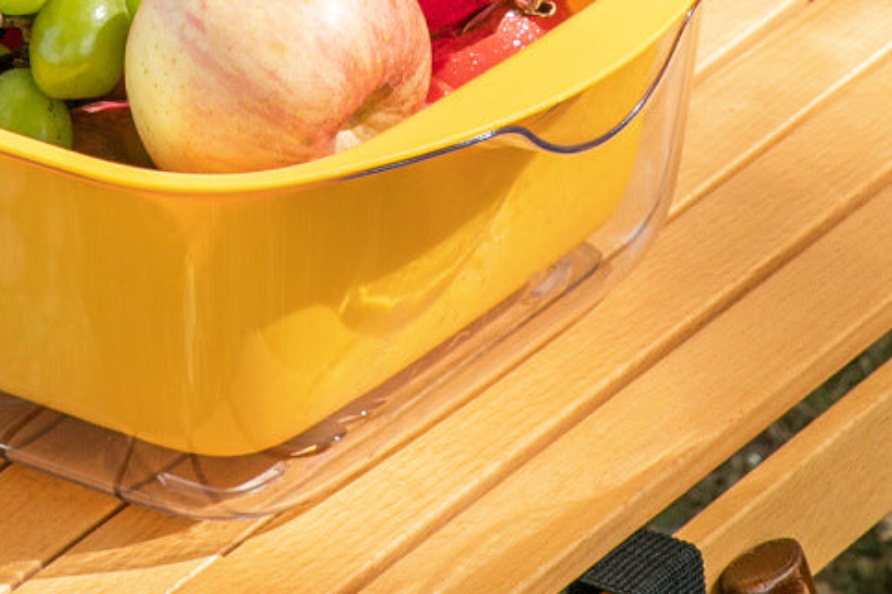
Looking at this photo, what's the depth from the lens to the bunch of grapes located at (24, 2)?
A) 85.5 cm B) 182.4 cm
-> A)
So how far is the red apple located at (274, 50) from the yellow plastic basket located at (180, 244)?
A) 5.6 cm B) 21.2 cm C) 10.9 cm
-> A)
